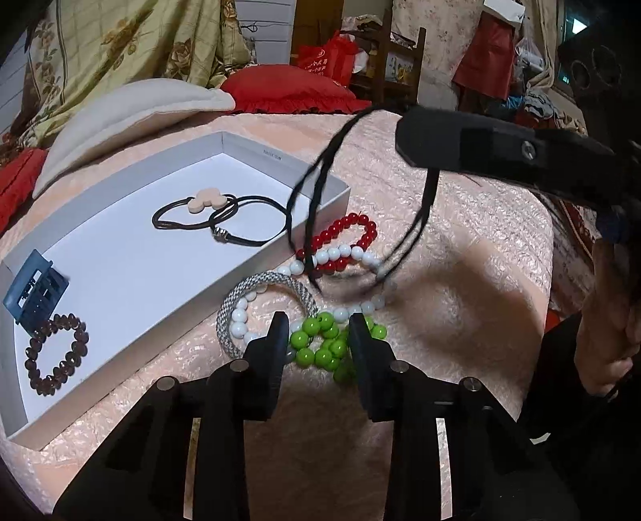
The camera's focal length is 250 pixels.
Query: Hey, which is nearer the camera, the white tray at 281,160 or the surface at 319,364?
Result: surface at 319,364
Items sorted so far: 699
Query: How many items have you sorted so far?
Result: I have sorted 699 items so far.
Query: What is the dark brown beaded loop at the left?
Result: A beaded bracelet
Query: Checking: how far is the surface at 236,131 from my camera right now, in centimeters? Digits only.
Result: 35.0
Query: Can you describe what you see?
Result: I see a bed with a shallow white box holding a blue hair clip, a brown beaded bracelet and dark hair ties, a pile of colourful bracelets beside it, pillows behind, and a second black gripper with a dark cord hanging from it on the right.
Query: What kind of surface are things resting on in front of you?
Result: A bed with a shiny, pale pink cover
